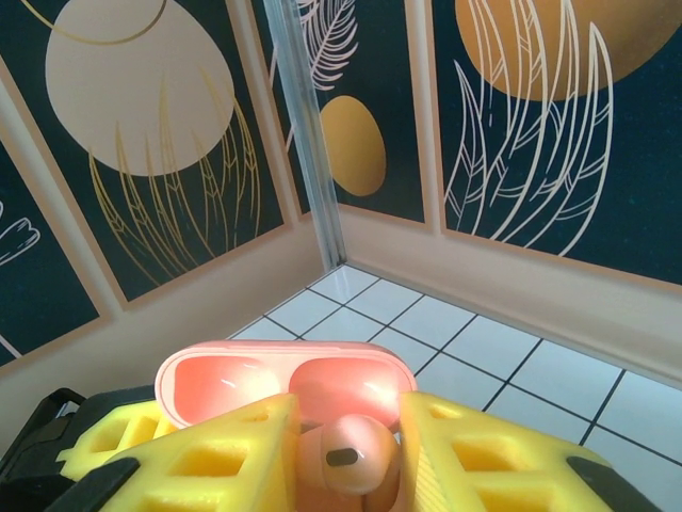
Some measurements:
the open lid located at (282, 382) depth estimate ... 0.101 m
distance camera to the metal corner post located at (304, 128) ... 0.771 m
the spot at pixel (447, 403) depth estimate ... 0.082 m
